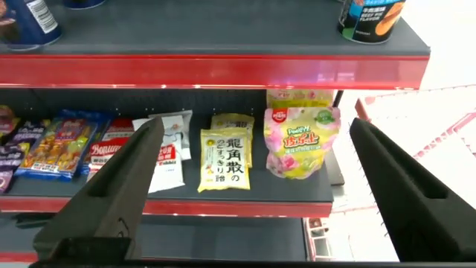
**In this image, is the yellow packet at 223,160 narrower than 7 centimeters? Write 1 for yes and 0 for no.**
0

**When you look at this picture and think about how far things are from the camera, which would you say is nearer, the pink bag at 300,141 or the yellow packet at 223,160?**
the pink bag

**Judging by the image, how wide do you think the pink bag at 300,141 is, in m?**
0.15 meters

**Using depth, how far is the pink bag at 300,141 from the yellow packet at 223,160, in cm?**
21 centimeters

